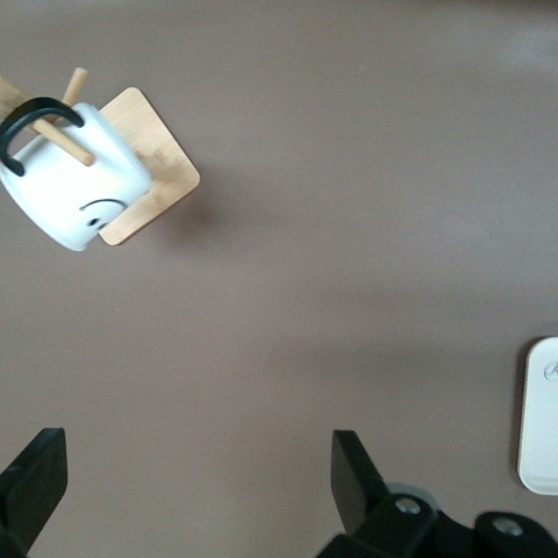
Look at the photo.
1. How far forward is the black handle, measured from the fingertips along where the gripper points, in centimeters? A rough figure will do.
Approximately 15 centimeters.
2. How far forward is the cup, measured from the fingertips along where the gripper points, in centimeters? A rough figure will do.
Approximately 17 centimeters.
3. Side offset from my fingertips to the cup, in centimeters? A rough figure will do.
Looks like 11 centimeters to the left.
